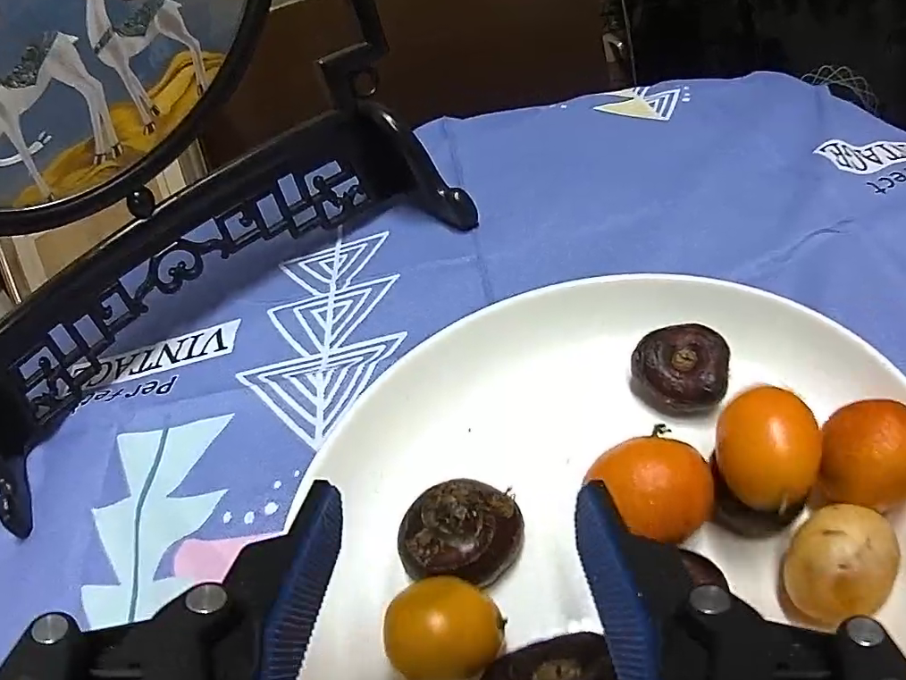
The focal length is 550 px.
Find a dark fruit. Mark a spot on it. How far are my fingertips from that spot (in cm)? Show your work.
Where the fingertips would meet: pixel (456, 501), depth ~ 13.1 cm
Dark fruit: pixel (461, 531), depth ~ 17.6 cm
Forward = object depth - fingertip depth = 17.6 - 13.1 = 4.5 cm
Right of the fingertips ~ 0.2 cm
Down from the fingertips ~ 2.3 cm
Distance = sqrt(forward**2 + right**2 + down**2) = sqrt(4.5**2 + 0.2**2 + 2.3**2) = 5.1 cm
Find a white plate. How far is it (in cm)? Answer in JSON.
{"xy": [555, 325], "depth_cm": 24.9}
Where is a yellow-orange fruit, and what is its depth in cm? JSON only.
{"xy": [443, 629], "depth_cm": 14.5}
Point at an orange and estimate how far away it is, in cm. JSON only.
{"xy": [769, 446], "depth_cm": 14.9}
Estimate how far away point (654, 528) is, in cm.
15.7
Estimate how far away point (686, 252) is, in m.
0.30
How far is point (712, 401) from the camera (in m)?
0.21
